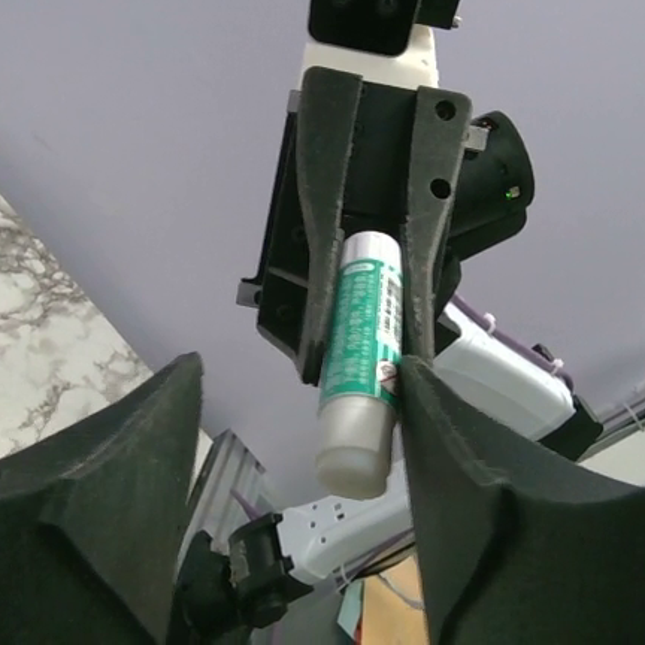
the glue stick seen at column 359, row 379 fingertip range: 0.8 inches
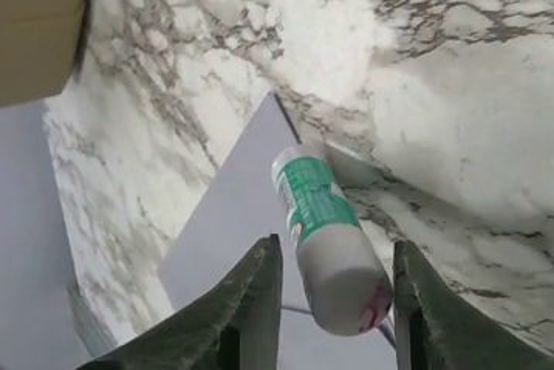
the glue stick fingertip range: 0.3 inches
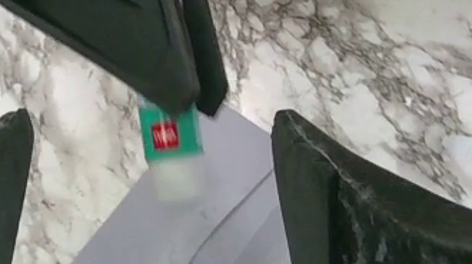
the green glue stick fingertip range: 1.2 inches
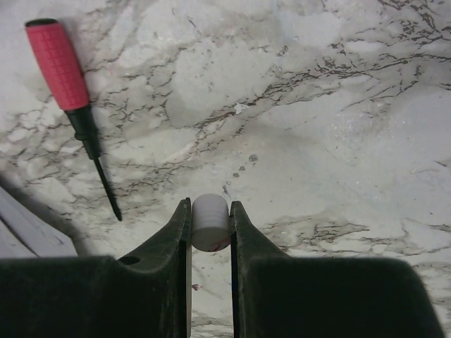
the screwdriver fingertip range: 5.6 inches
